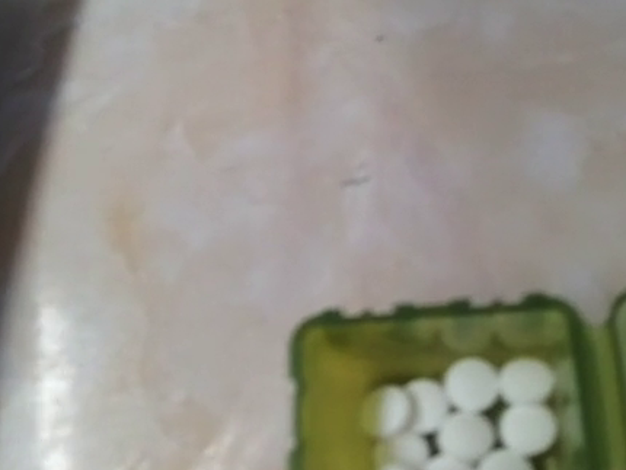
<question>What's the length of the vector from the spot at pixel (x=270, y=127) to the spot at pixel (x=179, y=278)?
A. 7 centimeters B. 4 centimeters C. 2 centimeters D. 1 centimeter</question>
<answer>B</answer>
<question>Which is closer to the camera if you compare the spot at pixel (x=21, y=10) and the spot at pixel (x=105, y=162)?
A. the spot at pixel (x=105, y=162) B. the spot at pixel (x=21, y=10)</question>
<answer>A</answer>
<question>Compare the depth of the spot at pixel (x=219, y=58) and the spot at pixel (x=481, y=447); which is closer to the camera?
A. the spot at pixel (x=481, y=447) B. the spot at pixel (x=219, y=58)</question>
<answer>A</answer>
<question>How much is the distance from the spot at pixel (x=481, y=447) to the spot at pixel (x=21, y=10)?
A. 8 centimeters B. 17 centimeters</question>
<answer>B</answer>
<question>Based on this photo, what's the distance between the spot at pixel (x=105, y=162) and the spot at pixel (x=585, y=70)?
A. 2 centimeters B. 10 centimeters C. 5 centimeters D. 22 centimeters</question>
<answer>B</answer>
